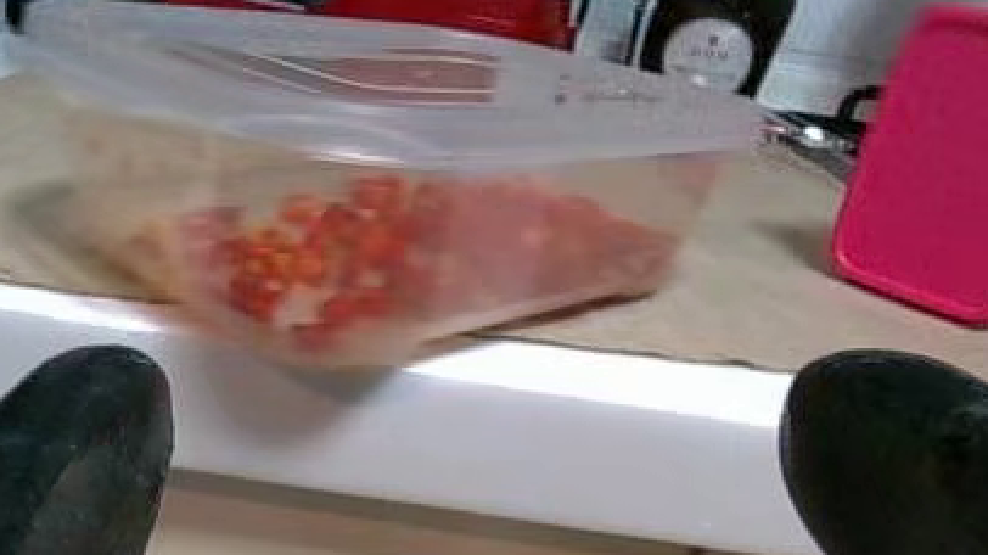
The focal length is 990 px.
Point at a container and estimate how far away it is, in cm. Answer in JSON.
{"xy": [354, 193], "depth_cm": 18.8}
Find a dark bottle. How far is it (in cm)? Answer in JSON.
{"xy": [716, 30], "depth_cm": 65.0}
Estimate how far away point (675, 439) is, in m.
0.237
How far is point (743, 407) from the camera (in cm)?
23.9
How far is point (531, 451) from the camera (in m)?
0.237
